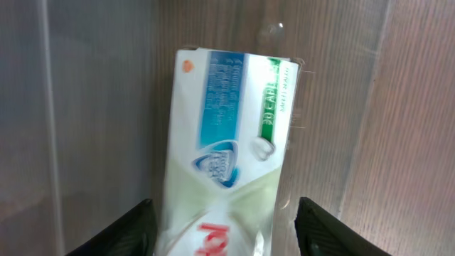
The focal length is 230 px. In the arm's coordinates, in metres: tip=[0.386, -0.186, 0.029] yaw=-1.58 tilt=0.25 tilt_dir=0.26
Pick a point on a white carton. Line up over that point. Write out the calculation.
White carton: pixel (232, 93)
Spot straight below the gripper: (226, 209)
Gap right in the image ~ 0.003 m
Gap up in the image ~ 0.047 m
Image right, in the arm's axes = (cos(yaw), sin(yaw)) = (cos(-1.58), sin(-1.58)) = (-0.009, -1.000)
Image up, in the arm's axes = (-sin(yaw), cos(yaw)) = (1.000, -0.009)
Move = gap right * image right + gap up * image up = 0.003 * (-0.009, -1.000) + 0.047 * (1.000, -0.009) = (0.047, -0.003) m
Goal = tip + move = (0.386, -0.186) + (0.047, -0.003) = (0.433, -0.189) m
Distance to move = sqrt(0.047**2 + (-0.003)**2) = 0.047 m
Lined up already (within 0.02 m)? 0.047 >= 0.02, so no
